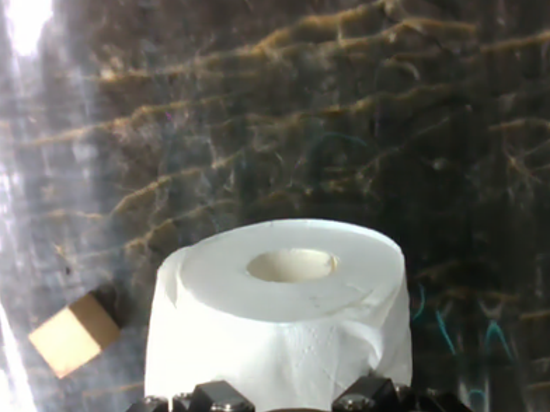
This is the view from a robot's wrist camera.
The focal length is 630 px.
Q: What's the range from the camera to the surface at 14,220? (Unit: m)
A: ~0.370 m.
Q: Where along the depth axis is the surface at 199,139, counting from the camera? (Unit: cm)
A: ~35.5 cm.
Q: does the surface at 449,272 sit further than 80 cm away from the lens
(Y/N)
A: N.
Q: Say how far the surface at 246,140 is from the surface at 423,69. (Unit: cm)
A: ~10.3 cm.
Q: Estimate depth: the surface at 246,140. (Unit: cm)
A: ~35.2 cm.
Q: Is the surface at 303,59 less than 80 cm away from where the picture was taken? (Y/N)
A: Y.
